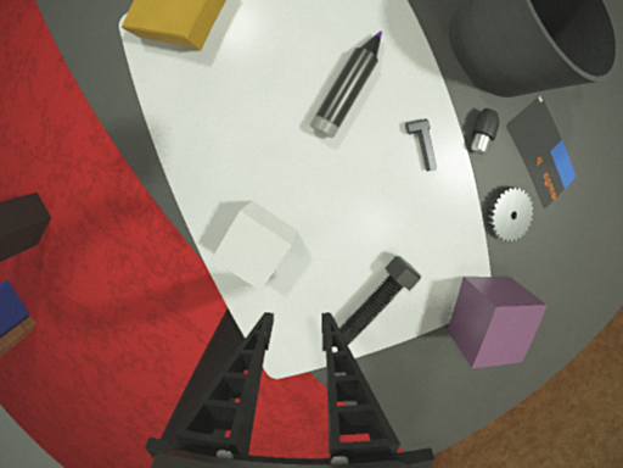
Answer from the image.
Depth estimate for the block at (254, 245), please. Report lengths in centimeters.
Depth: 17.4 centimeters.
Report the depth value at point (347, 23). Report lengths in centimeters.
Roughly 16.8 centimeters.
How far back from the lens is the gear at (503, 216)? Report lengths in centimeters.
It's about 19.4 centimeters away.
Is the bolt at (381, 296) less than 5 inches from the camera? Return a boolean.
false
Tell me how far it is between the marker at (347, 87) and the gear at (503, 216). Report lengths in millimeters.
Straight line: 152 millimeters.
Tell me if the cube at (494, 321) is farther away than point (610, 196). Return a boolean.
false
